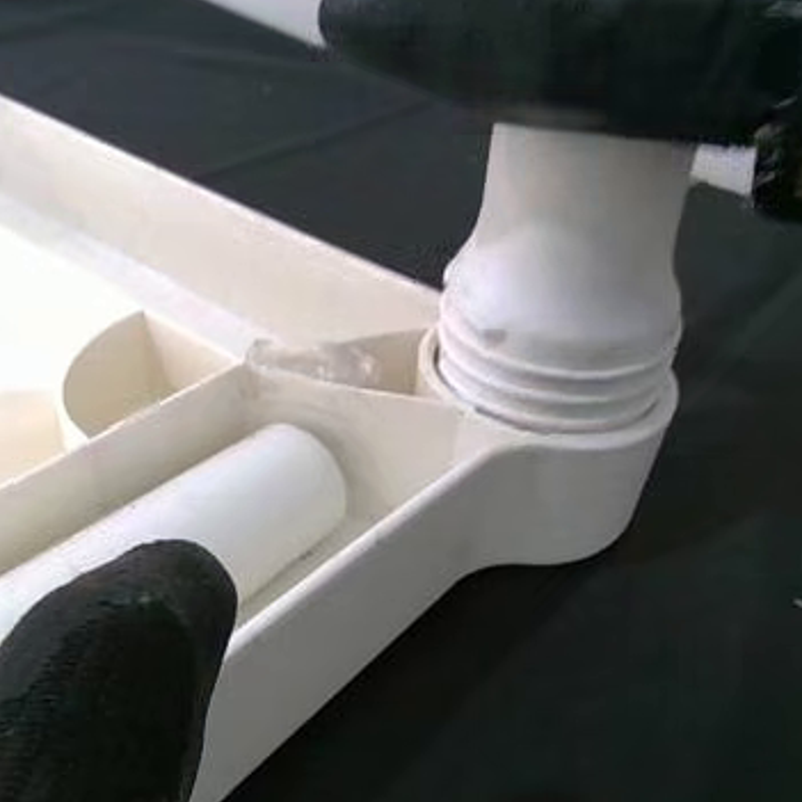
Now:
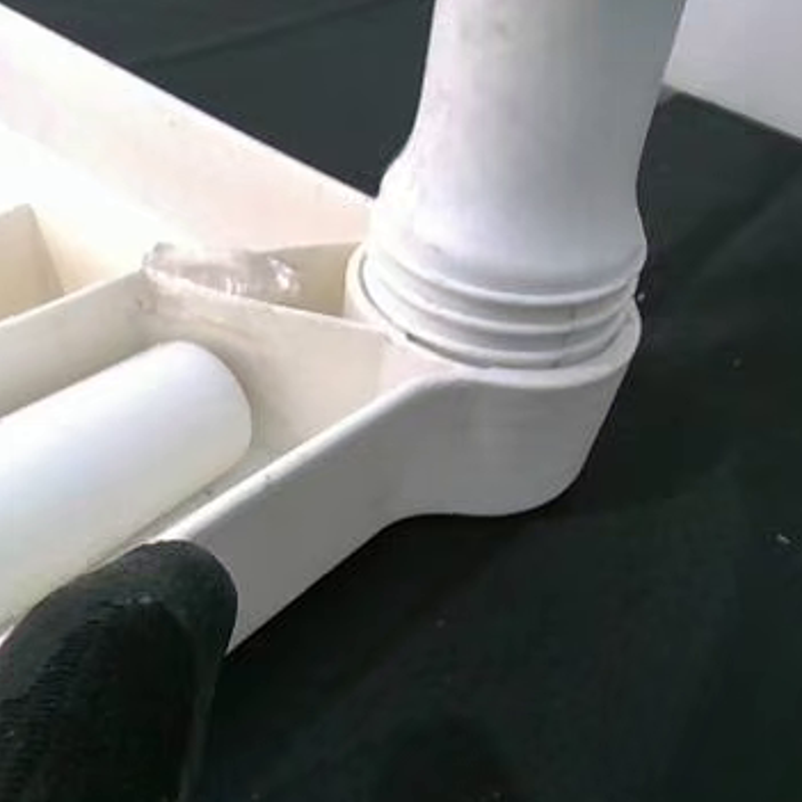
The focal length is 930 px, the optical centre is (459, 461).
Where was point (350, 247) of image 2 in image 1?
[419, 334]
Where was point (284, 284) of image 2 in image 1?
[367, 370]
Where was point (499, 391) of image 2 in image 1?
[558, 455]
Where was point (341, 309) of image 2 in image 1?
[416, 390]
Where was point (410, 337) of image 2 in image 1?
[479, 410]
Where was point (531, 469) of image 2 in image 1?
[587, 523]
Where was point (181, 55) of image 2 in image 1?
[246, 168]
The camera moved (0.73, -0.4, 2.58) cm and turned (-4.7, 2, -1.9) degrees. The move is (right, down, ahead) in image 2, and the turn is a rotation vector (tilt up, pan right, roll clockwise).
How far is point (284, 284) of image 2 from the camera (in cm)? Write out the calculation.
In image 1: (367, 370)
Lens distortion: small
With the camera's turn undone = (367, 370) rotated by (4.7, -2, 1.9) degrees = (337, 288)
Parallax in x = 337 - 284 = 53 px
Pixels from centre = 337 - 459 = -122 px
Depth = (focal length * move right - pixels from centre * move ahead) / parallax = (930 * 0.73 - (-122) * 2.58) / 53 = (678.9 - (-314.76)) / 53 = 993.66 / 53 = 18.7 cm
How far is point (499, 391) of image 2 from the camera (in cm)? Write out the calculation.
In image 1: (558, 455)
Lens distortion: small
With the camera's turn undone = (558, 455) rotated by (4.7, -2, 1.9) degrees = (527, 381)
Parallax in x = 527 - 499 = 28 px
Pixels from centre = 527 - 459 = 68 px
Depth = (focal length * move right - pixels from centre * move ahead) / parallax = (930 * 0.73 - 68 * 2.58) / 28 = (678.9 - 175.44) / 28 = 503.46 / 28 = 18.0 cm
